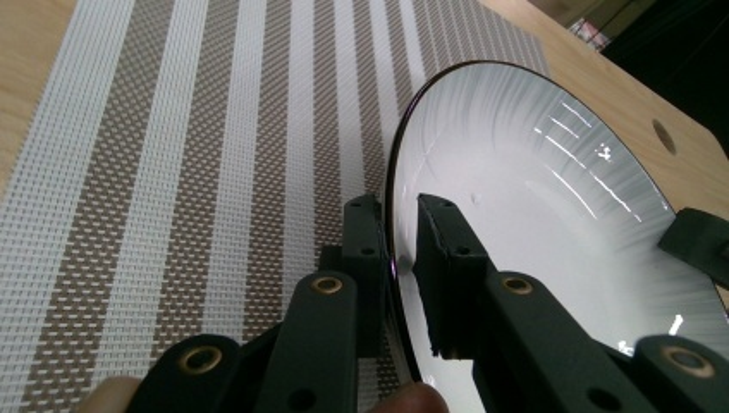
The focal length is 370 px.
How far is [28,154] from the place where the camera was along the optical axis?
0.314 ft

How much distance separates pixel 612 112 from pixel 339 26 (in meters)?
0.314

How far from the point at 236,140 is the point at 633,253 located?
0.204 metres

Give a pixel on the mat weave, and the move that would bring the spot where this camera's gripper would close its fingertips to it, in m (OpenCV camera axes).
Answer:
(172, 172), offset (-0.068, -0.018, 0.000)

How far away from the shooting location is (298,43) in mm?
163

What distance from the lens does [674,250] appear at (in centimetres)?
17.3

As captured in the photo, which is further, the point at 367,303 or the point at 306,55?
the point at 306,55

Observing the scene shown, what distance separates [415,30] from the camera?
0.721 feet

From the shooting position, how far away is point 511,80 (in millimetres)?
189

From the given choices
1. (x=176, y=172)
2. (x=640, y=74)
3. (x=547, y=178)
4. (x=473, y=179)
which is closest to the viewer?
(x=176, y=172)

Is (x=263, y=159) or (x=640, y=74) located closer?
(x=263, y=159)

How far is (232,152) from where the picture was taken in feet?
0.416

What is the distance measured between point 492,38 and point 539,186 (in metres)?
0.133

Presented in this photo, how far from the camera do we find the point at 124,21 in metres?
0.123

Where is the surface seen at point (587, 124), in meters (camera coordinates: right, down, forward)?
(0.124, -0.046, 0.206)

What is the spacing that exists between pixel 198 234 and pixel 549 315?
94 mm

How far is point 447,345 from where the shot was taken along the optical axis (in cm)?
8.0

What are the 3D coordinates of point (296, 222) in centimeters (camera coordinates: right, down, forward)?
(-2.4, 0.6, 13.0)
